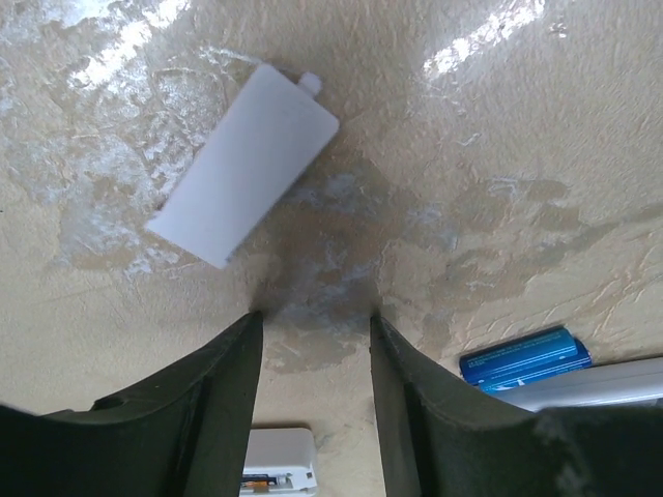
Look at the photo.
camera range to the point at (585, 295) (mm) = 144
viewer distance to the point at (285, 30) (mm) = 90
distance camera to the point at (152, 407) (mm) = 63
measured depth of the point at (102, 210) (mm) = 119
